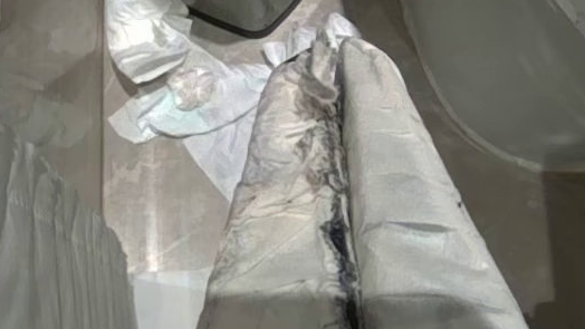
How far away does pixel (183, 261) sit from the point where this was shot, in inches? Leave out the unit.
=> 28.4
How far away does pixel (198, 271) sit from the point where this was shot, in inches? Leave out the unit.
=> 28.1
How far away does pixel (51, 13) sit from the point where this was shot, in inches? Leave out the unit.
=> 24.7
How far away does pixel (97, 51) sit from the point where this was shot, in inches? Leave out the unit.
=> 30.2
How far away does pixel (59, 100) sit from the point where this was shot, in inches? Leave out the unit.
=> 24.9
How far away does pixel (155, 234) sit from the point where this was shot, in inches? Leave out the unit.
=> 28.9
